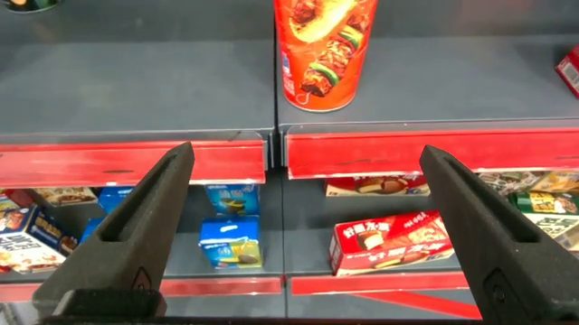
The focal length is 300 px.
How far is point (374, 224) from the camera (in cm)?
52.2
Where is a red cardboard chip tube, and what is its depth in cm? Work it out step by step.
Pixel: (322, 50)
Endpoints: (280, 55), (365, 55)
Size in pixels = 365 − 280 = 85 px
Real size ≈ 6.7 cm
Distance = focal length × real size ÷ size in pixels = 300 × 6.7 ÷ 85 = 23.6 cm
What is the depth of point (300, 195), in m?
0.689
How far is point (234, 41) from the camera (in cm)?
33.5
